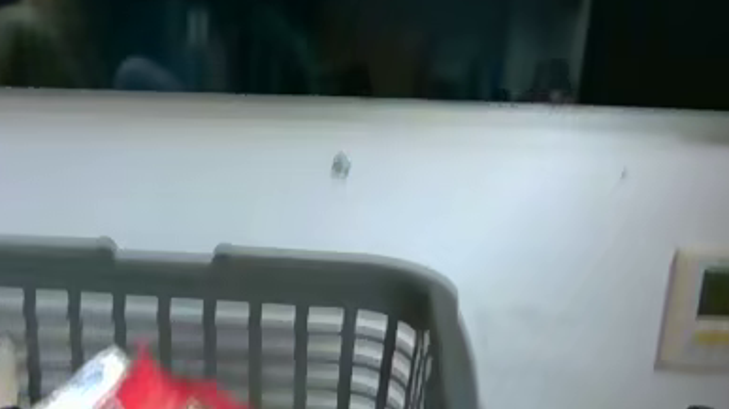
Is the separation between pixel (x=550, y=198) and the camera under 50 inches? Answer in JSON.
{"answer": true}
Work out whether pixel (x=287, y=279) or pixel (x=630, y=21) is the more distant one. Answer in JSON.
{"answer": "pixel (x=630, y=21)"}
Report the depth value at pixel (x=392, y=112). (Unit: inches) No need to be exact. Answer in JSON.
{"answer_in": 23}
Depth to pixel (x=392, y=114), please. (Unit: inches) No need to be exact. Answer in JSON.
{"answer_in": 23}
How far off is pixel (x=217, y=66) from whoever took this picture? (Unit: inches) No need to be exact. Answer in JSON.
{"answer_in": 24}
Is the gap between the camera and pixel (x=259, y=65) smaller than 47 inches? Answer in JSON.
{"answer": true}
